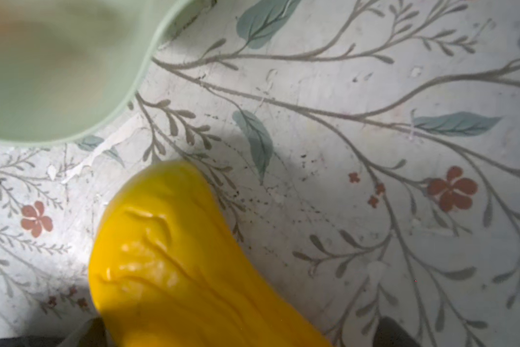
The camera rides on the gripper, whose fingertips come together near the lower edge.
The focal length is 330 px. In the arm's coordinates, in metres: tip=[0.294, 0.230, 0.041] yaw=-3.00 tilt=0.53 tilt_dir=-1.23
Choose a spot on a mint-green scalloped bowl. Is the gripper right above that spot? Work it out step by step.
Mint-green scalloped bowl: at (9, 48)
Where the gripper would land: (239, 337)
Gap right in the image ≈ -0.065 m
Gap up in the image ≈ 0.077 m
Image right, in the arm's axes = (cos(yaw), sin(yaw)) = (cos(-3.00), sin(-3.00)) = (-0.990, -0.141)
Image up, in the arm's axes = (-sin(yaw), cos(yaw)) = (0.141, -0.990)
Move = gap right × image right + gap up × image up = -0.065 × (-0.990, -0.141) + 0.077 × (0.141, -0.990) = (0.075, -0.067) m
Target = tip + move = (0.294, 0.230) + (0.075, -0.067) = (0.369, 0.163) m
Length of the move = √(0.075² + (-0.067)²) = 0.101 m
Lined up (within 0.02 m)? 0.101 ≥ 0.02, so no
